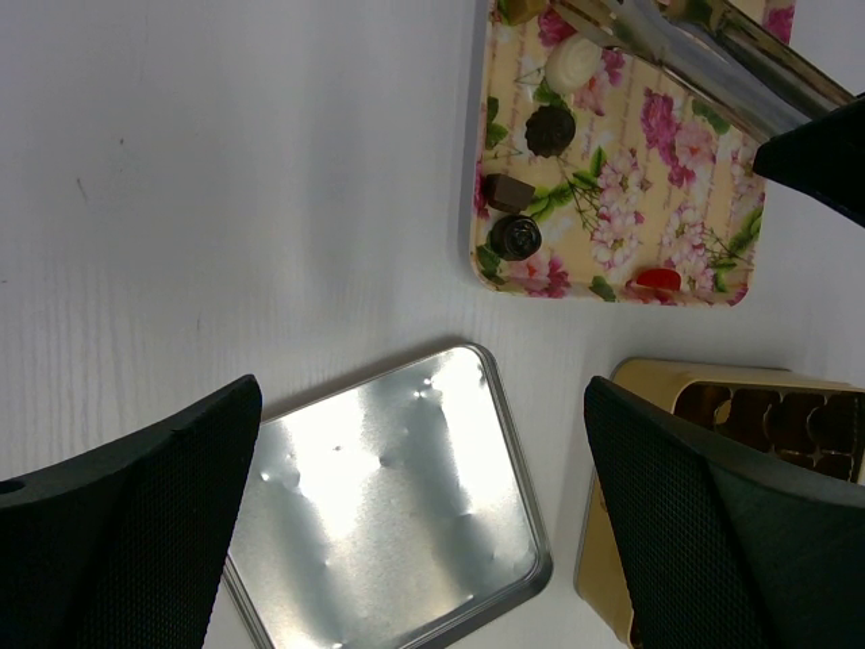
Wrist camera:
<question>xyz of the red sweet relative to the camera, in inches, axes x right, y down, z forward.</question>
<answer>(5.7, -1.3, 13.6)</answer>
